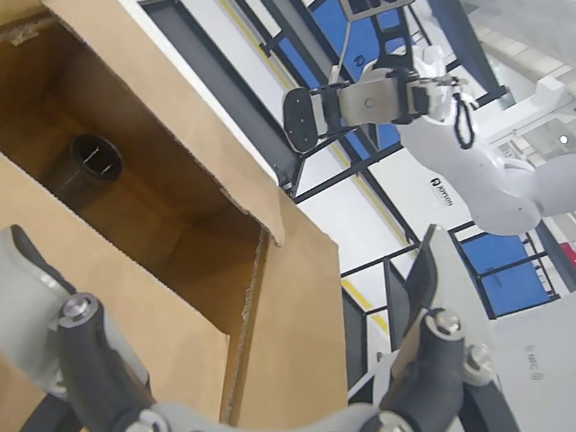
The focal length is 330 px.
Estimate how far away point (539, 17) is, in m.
4.821
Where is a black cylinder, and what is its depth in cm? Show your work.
Pixel: (67, 179)
Edge pixels: (62, 151), (104, 187)
Apparent size = sqrt((104 - 62)^2 + (187 - 151)^2) = 55 px
Actual size ≈ 4.9 cm
Depth = focal length * actual size / apparent size = 330 * 4.9 / 55 = 29.4 cm
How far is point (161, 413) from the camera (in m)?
0.062
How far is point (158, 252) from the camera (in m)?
0.392
